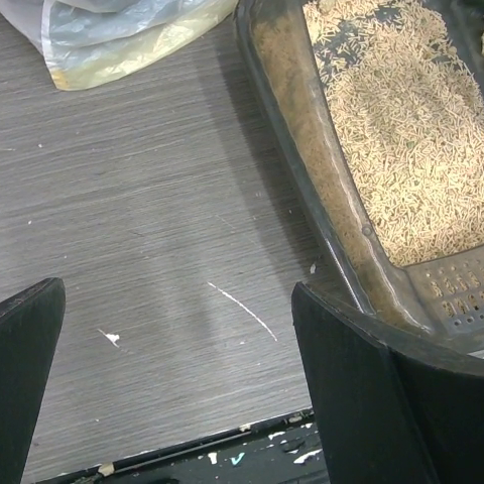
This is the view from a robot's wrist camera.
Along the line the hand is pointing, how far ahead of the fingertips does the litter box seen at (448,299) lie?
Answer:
~2.6 in
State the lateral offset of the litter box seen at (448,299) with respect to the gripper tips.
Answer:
Right: 7.6 in
